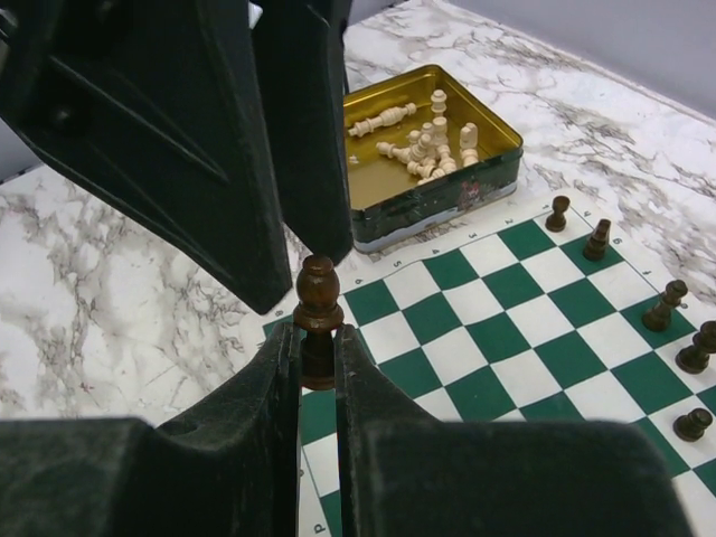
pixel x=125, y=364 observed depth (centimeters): 40.6
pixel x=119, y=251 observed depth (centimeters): 49.3
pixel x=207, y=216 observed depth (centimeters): 12.5
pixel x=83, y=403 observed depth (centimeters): 38.8
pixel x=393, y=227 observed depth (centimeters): 43.4
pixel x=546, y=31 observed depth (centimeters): 62.6
